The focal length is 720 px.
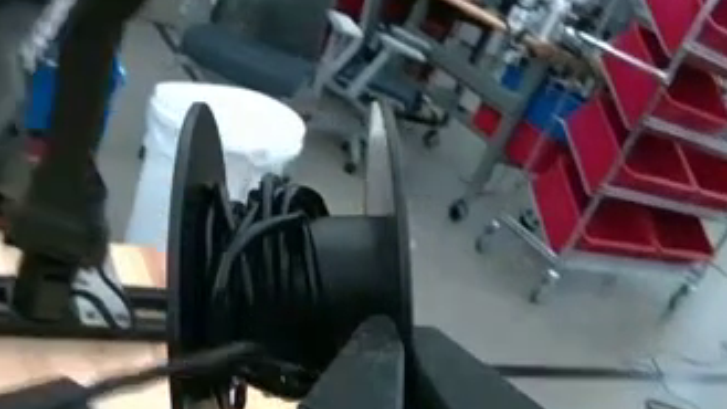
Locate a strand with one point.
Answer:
[104, 390]

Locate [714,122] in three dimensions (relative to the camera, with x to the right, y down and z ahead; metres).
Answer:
(1.534, -0.355, 3.186)

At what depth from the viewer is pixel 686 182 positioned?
3370 millimetres

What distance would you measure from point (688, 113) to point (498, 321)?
3.982 feet

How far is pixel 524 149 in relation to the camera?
3.606 meters

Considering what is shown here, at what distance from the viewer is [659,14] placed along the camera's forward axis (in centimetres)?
301.1

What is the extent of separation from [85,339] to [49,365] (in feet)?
0.171

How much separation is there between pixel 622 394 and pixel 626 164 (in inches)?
39.58

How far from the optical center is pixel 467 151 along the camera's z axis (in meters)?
4.916

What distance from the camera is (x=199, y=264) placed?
0.120m

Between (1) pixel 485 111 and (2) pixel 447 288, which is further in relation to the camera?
(1) pixel 485 111

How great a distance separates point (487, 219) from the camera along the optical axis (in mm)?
3871

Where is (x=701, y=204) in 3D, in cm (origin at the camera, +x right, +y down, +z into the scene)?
(162.9, 0.2, 350.3)

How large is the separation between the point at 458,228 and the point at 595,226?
0.681m

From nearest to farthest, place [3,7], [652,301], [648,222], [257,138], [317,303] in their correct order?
1. [317,303]
2. [3,7]
3. [257,138]
4. [648,222]
5. [652,301]

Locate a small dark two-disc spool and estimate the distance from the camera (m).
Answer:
(268, 279), 0.121 m

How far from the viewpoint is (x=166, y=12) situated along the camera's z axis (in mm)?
4568

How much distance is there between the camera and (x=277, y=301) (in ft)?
0.395

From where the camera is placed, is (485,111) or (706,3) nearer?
(706,3)
